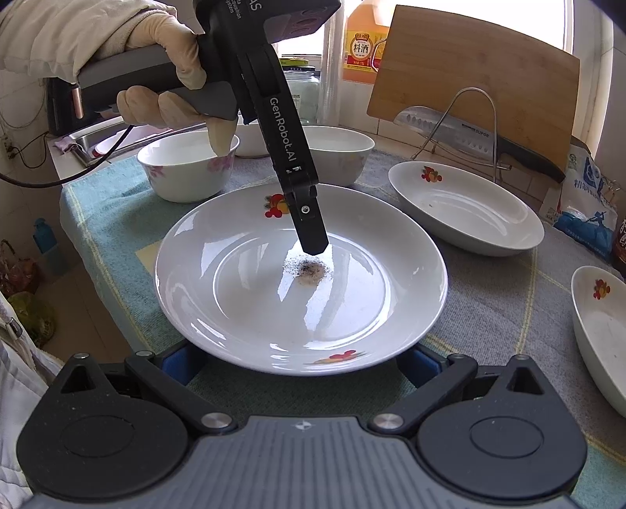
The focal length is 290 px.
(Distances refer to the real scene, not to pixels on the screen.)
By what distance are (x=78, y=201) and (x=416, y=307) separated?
1.327 ft

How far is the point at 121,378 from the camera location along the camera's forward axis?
76 millimetres

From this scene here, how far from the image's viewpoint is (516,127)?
1.066ft

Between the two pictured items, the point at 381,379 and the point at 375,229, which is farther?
the point at 375,229

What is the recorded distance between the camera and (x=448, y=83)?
36.6 centimetres

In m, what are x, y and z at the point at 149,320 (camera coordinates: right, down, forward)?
(-0.098, 0.033, 0.167)

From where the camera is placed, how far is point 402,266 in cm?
17.5

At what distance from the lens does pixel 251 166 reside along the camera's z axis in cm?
36.4

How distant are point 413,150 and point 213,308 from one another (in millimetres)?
493

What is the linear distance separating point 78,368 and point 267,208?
171 millimetres

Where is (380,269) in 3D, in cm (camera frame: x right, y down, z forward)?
(5.0, 0.1, 18.3)

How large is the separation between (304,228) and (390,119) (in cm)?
39.2

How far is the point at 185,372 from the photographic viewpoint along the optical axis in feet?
0.347

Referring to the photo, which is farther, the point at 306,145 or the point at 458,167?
the point at 458,167

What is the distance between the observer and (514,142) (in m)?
0.325

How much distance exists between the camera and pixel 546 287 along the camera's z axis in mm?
206

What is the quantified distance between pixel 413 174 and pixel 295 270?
225 mm

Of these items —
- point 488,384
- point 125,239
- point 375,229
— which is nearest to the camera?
point 488,384

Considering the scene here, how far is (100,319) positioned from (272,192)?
128.9 centimetres

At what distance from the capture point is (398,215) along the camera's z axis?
19.1cm

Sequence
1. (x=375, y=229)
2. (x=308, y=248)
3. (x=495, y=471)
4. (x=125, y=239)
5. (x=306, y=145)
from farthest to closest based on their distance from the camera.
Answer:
1. (x=125, y=239)
2. (x=375, y=229)
3. (x=308, y=248)
4. (x=306, y=145)
5. (x=495, y=471)

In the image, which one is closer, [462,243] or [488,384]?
[488,384]

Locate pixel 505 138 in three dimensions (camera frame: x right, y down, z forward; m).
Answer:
(0.310, -0.199, 0.332)
